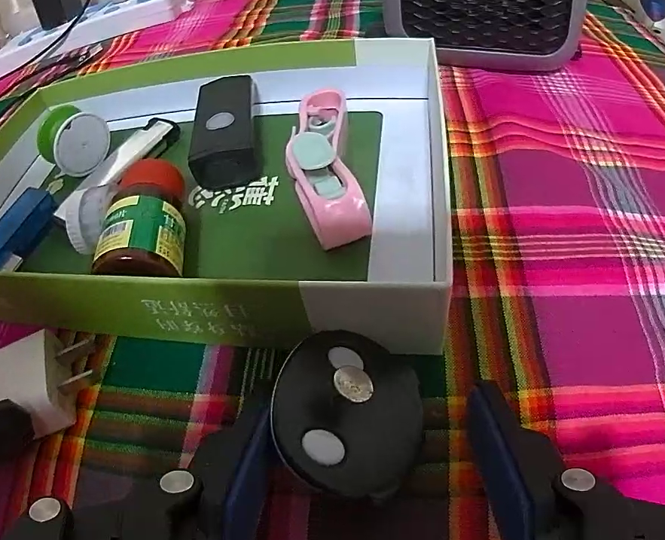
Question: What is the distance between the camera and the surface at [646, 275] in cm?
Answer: roughly 14.1 cm

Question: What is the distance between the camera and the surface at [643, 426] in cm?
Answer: roughly 10.9 cm

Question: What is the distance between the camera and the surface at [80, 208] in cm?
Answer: roughly 16.0 cm

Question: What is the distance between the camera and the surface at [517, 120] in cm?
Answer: roughly 20.3 cm

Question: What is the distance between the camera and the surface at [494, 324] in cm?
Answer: roughly 13.9 cm

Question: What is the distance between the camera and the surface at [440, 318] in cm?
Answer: roughly 11.9 cm

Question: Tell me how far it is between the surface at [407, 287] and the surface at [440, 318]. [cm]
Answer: roughly 1.6 cm

